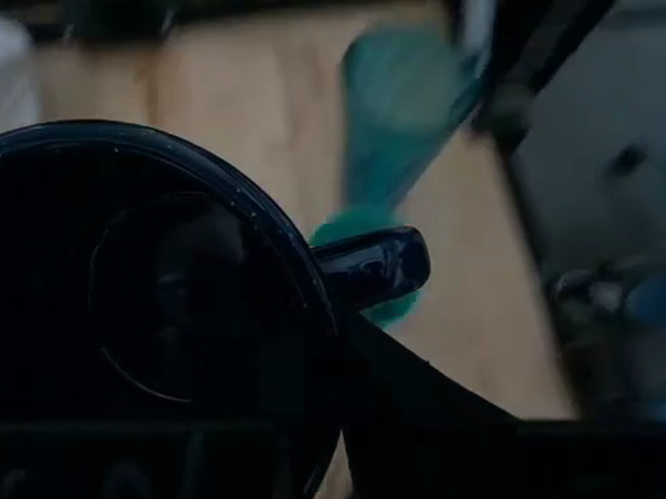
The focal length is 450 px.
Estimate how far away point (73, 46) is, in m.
0.515
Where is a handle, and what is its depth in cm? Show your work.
Pixel: (375, 264)
Endpoints: (365, 233), (384, 300)
Size in the image = sqrt((384 - 365)**2 + (300 - 233)**2) = 70 px
Real size ~ 1.9 cm
Depth = focal length * real size / size in the image = 450 * 1.9 / 70 = 12.2 cm
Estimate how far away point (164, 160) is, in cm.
9.0
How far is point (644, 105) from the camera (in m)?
1.368
